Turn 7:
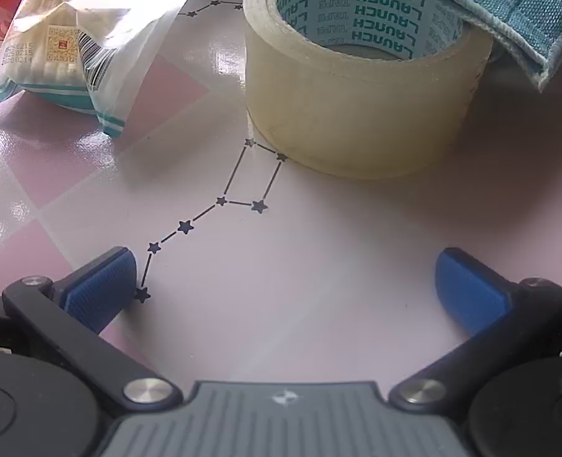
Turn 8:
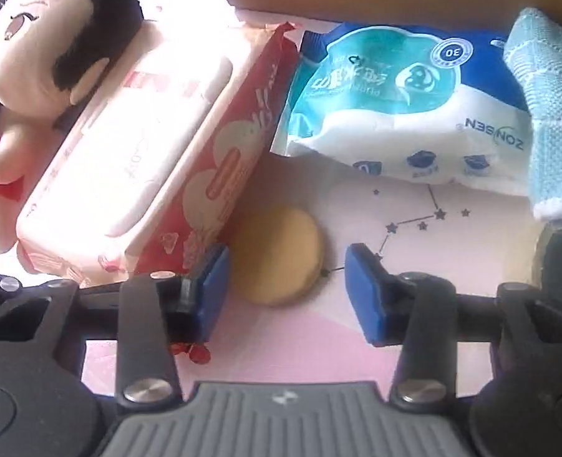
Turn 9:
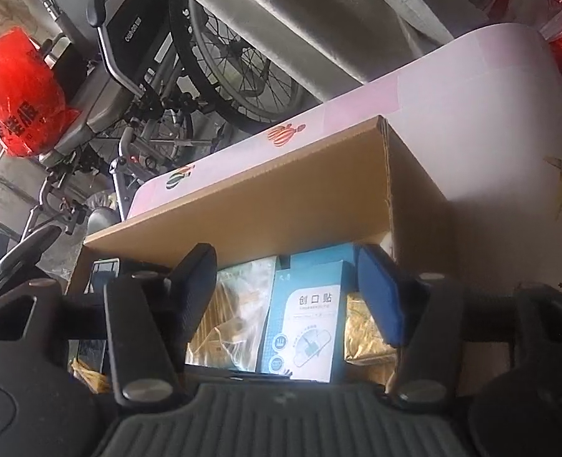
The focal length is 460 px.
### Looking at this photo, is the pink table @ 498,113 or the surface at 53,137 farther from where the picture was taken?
surface at 53,137

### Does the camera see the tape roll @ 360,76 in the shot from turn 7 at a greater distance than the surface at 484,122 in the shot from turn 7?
no

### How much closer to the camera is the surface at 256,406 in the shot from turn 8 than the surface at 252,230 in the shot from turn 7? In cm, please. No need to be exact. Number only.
13

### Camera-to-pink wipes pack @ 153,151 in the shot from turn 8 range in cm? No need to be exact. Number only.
24

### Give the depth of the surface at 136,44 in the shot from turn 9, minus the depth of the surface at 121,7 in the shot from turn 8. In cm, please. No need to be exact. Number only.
73

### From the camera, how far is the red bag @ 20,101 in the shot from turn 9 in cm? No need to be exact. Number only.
104

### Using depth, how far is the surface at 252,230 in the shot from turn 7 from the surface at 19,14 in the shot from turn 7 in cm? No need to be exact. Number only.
17

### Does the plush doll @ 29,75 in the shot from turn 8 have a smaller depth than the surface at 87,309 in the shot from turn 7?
no

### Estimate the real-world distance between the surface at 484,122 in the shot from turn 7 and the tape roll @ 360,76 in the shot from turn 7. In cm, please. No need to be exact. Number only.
10

